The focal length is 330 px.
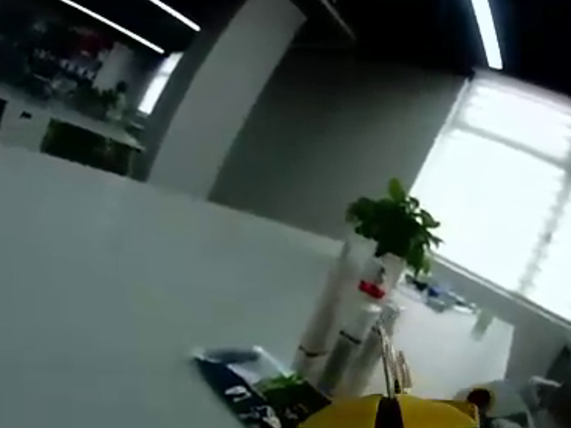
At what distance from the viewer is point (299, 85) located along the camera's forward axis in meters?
3.550

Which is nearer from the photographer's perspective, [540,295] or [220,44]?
[540,295]

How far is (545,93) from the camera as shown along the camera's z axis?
1.953 metres

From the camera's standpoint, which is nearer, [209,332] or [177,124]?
[209,332]

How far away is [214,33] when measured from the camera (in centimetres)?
261.4

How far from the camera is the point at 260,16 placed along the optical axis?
2628mm

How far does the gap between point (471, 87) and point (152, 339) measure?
2989mm

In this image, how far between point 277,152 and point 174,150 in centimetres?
117.4

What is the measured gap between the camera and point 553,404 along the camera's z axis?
1125 millimetres

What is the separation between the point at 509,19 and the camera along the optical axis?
1787 millimetres

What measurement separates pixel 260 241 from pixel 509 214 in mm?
1991

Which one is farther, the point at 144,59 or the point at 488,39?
the point at 144,59

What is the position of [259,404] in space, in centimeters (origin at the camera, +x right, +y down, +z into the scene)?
(-3.6, 17.9, 28.1)

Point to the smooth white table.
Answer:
(62,306)

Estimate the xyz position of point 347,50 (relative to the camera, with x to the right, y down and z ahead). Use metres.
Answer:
(0.567, -1.829, 3.292)

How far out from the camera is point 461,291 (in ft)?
6.845

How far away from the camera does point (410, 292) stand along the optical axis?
123.9cm

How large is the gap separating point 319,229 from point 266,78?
60.49 inches
